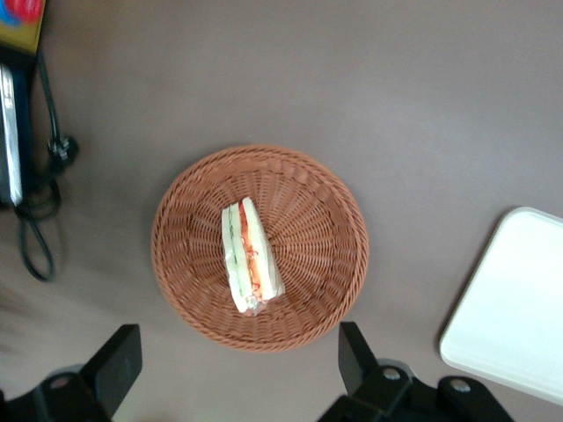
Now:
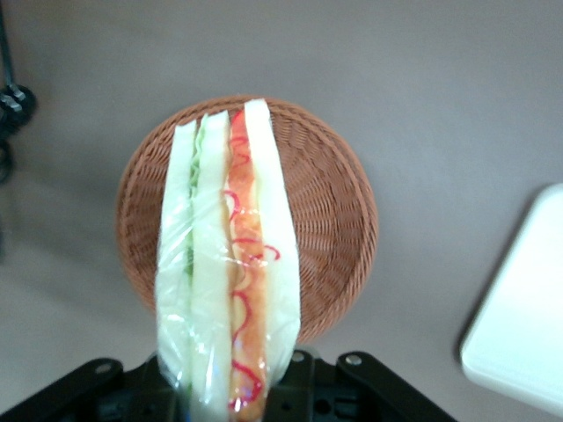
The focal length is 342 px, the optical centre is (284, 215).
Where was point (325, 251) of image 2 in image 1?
[325, 266]
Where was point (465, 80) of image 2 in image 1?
[443, 121]
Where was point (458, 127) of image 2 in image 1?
[437, 161]
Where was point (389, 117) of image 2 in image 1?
[378, 154]
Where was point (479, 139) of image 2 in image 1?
[455, 170]
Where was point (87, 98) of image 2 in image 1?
[120, 142]
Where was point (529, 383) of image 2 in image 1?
[495, 368]
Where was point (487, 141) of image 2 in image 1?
[462, 172]
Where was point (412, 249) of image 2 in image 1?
[398, 262]
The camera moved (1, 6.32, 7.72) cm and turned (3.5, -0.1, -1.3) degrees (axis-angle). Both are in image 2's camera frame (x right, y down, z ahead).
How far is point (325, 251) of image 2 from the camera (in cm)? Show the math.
In image 1: (325, 266)
Lens distortion: small
With the camera's turn undone = (325, 266) rotated by (-3.5, 0.1, 1.3) degrees = (325, 289)
Parallax in y = 289 - 251 = 38 px
Pixels from centre = 289 - 215 = 74 px
Depth = (focal length * move down - pixels from centre * move ahead) / parallax = (342 * 6.32 - 74 * 7.72) / 38 = (2161.44 - 571.28) / 38 = 1590.16 / 38 = 41.8 cm
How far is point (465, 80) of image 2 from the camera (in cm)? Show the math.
In image 1: (443, 121)
Lens distortion: small
With the camera's turn undone = (443, 121) rotated by (-3.5, 0.1, 1.3) degrees = (443, 147)
Parallax in y = 147 - 80 = 67 px
Pixels from centre = 147 - 215 = -68 px
Depth = (focal length * move down - pixels from centre * move ahead) / parallax = (342 * 6.32 - (-68) * 7.72) / 67 = (2161.44 - (-524.96)) / 67 = 2686.4 / 67 = 40.1 cm
